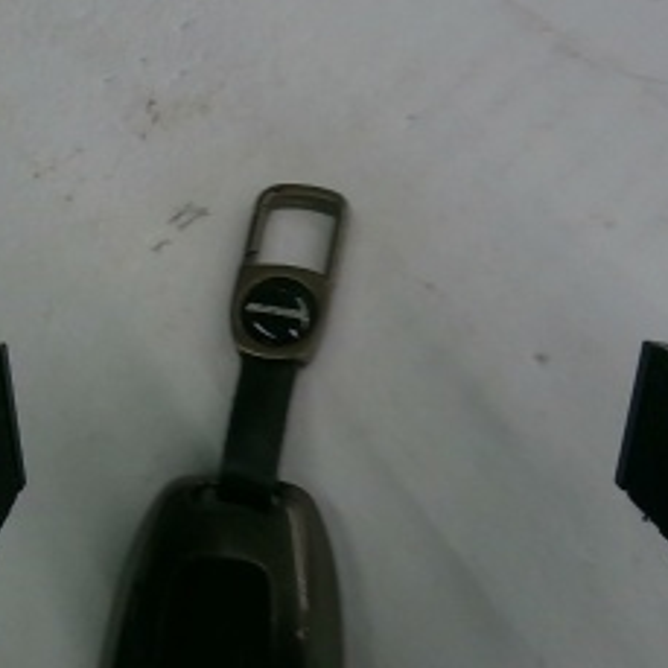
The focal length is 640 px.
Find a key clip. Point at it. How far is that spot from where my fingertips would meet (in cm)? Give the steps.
Where the fingertips would meet: pixel (300, 377), depth ≈ 11.2 cm
Key clip: pixel (278, 310), depth ≈ 12.9 cm
Ahead = object depth − fingertip depth = 12.9 − 11.2 = 1.7 cm
Right of the fingertips ≈ -0.3 cm
Down from the fingertips ≈ -1.3 cm
Straight-line distance = √(ahead² + right² + down²) = √(1.7² + (-0.3)² + (-1.3)²) = 2.2 cm
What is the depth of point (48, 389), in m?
0.138
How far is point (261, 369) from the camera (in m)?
0.125
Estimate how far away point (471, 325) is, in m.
0.133
